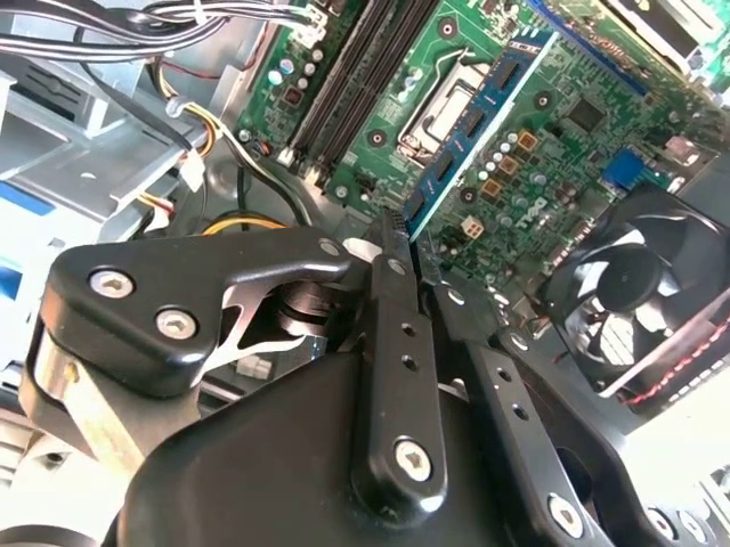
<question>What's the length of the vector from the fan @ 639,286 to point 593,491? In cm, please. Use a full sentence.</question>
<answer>The distance of the fan @ 639,286 from point 593,491 is about 16.6 centimetres.</answer>
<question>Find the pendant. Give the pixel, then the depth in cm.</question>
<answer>I can't tell, because I don't see any pendant.</answer>
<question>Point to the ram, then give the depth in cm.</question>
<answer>473,130, 15.1 centimetres</answer>
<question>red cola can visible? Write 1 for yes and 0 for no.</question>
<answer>0</answer>
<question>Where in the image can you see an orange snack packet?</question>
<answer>This photo doesn't show any orange snack packet.</answer>
